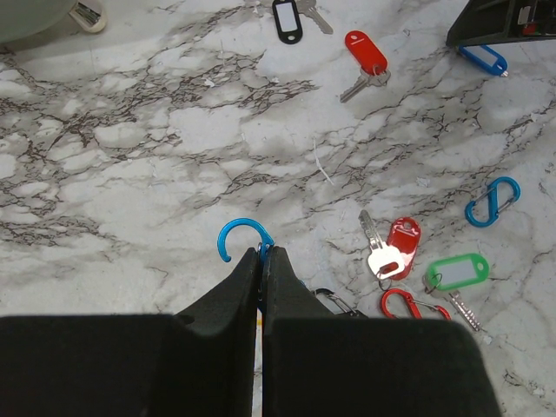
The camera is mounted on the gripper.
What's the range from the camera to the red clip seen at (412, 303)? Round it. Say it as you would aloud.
twenty-four centimetres
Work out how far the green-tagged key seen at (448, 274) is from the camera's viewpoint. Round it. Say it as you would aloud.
twenty-five centimetres
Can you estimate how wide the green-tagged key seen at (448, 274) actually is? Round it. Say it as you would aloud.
two centimetres
